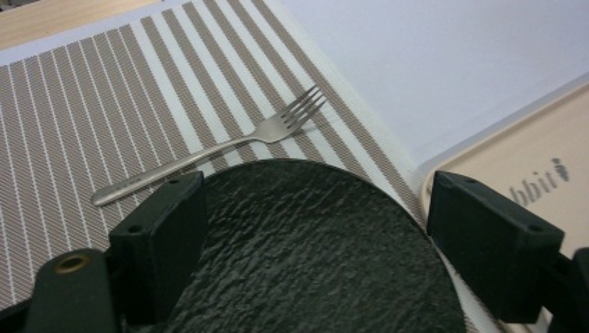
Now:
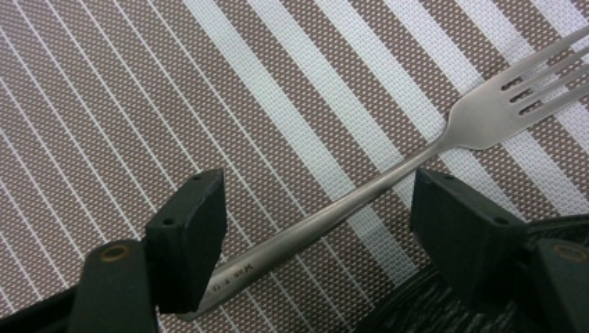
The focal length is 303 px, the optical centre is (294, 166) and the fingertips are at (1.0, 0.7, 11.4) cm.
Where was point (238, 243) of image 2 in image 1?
[137, 168]
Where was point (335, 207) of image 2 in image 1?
[192, 158]
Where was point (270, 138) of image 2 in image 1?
[168, 119]
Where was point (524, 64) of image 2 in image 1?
[290, 104]
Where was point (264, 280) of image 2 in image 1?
[146, 191]
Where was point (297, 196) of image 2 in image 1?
[174, 150]
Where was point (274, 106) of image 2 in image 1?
[173, 106]
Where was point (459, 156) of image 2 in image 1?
[259, 145]
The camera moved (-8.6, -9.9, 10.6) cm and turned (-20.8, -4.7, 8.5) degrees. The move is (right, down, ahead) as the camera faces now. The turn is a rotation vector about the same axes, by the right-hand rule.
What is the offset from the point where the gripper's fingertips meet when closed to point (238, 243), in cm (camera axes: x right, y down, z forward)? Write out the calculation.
Match in image 1: (137, 168)
Lens distortion: small
Corrected for the turn = (137, 168) rotated by (20.8, 4.7, -8.5) degrees = (154, 78)
Parallax in y = 78 - 243 = -165 px
Pixels from centre = 78 - 166 = -88 px
Depth = (focal length * move down - pixels from centre * move ahead) / parallax = (303 * (-9.9) - (-88) * 10.6) / (-165) = (-2999.7 - (-932.8)) / (-165) = -2066.9 / (-165) = 12.5 cm
Right of the camera = (x - centre x) * depth / focal length = (238 - 294) * 12.5 / 303 = -2.3 cm
Down from the camera = (y - centre y) * depth / focal length = (243 - 166) * 12.5 / 303 = 3.2 cm
From the fingertips = (right, down, depth) - fingertips = (-2.3, 3.2, 12.5) - (1.0, 0.7, 11.4) = (-3.3, 2.5, 1.1) cm
Between the fingers? no
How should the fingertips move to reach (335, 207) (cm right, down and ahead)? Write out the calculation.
Match in image 1: (192, 158)
Lens distortion: small
Corrected for the turn = (192, 158) rotated by (20.8, 4.7, -8.5) degrees = (205, 58)
Parallax in y = 58 - 207 = -149 px
Pixels from centre = 58 - 166 = -108 px
Depth = (focal length * move down - pixels from centre * move ahead) / parallax = (303 * (-9.9) - (-108) * 10.6) / (-149) = (-2999.7 - (-1144.8)) / (-149) = -1854.9 / (-149) = 12.4 cm
Right of the camera = (x - centre x) * depth / focal length = (335 - 294) * 12.4 / 303 = 1.7 cm
Down from the camera = (y - centre y) * depth / focal length = (207 - 166) * 12.4 / 303 = 1.7 cm
From the fingertips = (right, down, depth) - fingertips = (1.7, 1.7, 12.4) - (1.0, 0.7, 11.4) = (0.7, 1.0, 1.0) cm
Between the fingers? maybe
